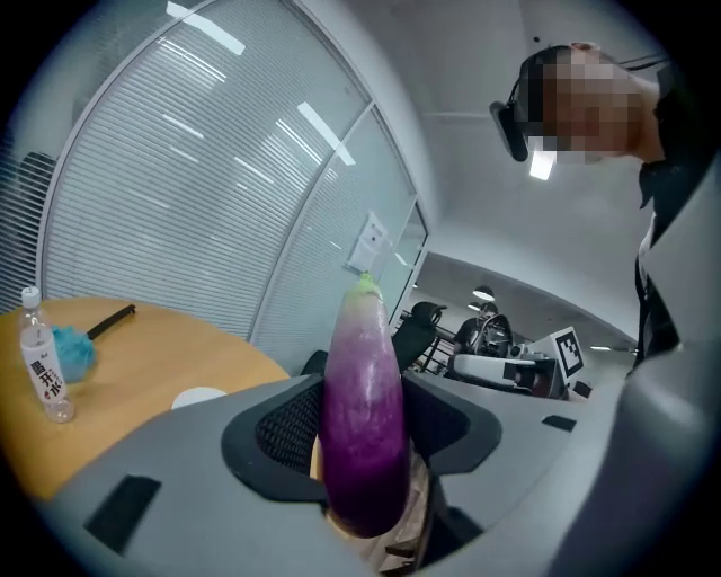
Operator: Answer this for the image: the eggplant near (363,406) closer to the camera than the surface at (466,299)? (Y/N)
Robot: Y
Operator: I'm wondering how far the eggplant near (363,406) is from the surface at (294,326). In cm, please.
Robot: roughly 113.0 centimetres
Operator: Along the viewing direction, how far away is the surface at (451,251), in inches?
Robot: Roughly 91.4 inches from the viewpoint.
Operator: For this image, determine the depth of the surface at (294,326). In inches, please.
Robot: Around 43.0 inches.
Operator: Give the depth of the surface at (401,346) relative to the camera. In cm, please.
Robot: I'd estimate 103.6 centimetres.
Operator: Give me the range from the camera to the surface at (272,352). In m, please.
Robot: It's roughly 1.012 metres from the lens.
